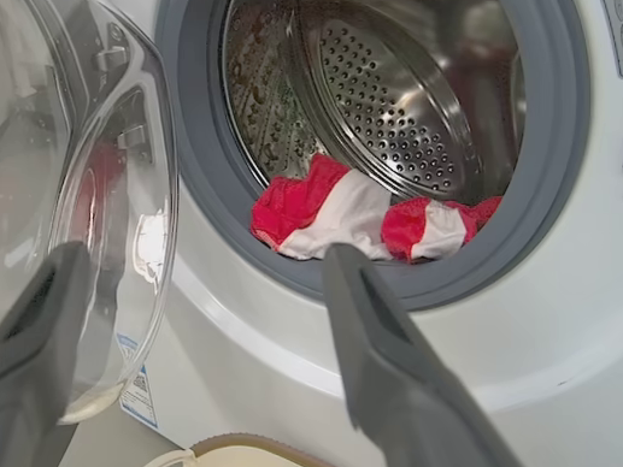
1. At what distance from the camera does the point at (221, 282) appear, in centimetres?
Approximately 58.2 cm.
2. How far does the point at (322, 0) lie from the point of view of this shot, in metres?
Roughly 0.803 m.
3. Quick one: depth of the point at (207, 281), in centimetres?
It's 59.0 cm away.
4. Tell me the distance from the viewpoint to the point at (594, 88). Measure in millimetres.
Estimated at 353 mm.
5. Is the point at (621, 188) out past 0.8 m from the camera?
No
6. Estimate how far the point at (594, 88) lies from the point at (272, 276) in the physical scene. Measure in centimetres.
Approximately 29.1 cm.
